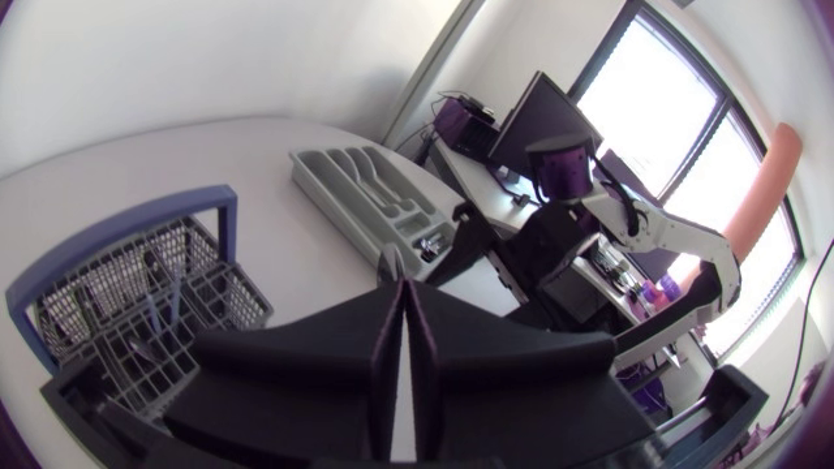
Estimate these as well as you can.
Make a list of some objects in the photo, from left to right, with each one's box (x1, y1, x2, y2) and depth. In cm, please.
gray cutlery tray: [291, 146, 455, 280]; 59.0 cm
black computer monitor: [489, 70, 602, 178]; 114.1 cm

